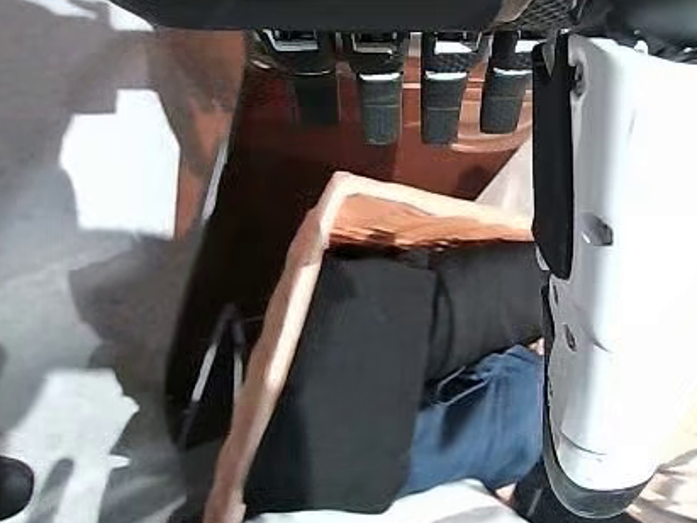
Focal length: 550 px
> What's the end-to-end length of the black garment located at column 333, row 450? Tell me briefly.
14.1cm or so.
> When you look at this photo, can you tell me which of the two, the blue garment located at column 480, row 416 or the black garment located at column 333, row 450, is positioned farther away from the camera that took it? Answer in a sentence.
The blue garment is further away.
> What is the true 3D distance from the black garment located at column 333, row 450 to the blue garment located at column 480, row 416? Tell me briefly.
Close to 10.1cm.
